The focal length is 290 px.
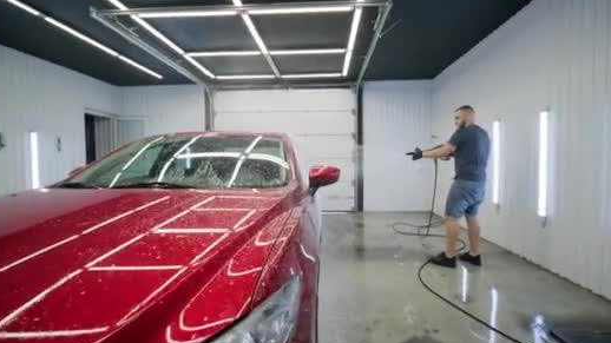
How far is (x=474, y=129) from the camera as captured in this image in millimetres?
2904

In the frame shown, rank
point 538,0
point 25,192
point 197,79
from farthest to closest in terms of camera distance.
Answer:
point 197,79 > point 538,0 > point 25,192

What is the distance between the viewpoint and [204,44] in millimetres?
4387

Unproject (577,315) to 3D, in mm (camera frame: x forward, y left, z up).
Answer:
(2017, -1898, -1006)

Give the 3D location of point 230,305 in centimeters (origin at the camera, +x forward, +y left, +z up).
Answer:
(55, 14, -25)

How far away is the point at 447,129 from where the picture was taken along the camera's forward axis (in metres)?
5.33

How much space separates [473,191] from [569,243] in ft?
2.92

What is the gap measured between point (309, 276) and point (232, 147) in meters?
1.09

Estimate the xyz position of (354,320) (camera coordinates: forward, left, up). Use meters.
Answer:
(2.00, -0.34, -1.02)

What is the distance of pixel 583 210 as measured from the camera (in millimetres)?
2475

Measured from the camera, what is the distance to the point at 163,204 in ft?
3.53

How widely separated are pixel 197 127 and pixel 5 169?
10.1ft

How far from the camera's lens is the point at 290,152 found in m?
1.81

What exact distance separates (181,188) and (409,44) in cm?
424

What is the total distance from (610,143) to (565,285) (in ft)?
4.10

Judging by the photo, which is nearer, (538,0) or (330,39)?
(538,0)

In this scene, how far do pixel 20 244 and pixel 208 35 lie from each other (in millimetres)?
4018

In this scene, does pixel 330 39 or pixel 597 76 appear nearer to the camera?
pixel 597 76

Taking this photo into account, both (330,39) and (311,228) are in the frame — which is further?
(330,39)

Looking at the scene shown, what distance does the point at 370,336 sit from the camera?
182 cm

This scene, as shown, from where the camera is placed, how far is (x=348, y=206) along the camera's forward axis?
6.33m

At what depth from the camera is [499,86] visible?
381 cm

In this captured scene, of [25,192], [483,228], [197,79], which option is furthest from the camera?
[197,79]
